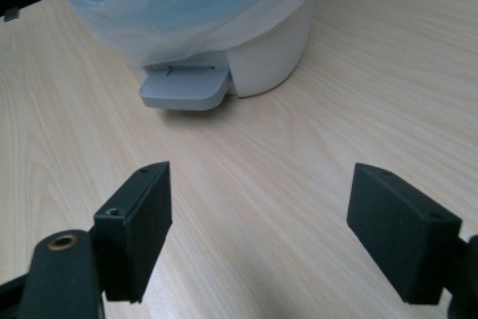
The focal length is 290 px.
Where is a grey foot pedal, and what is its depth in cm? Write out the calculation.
Position in the image: (183, 88)
Opposite edges: (141, 88), (227, 88)
Size in the image = 227 − 141 = 86 px
Actual size ≈ 6.7 cm
Distance = focal length × actual size / size in the image = 290 × 6.7 / 86 = 22.6 cm
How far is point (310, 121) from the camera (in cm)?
21.0
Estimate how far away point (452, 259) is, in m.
0.066
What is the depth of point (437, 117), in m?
0.192
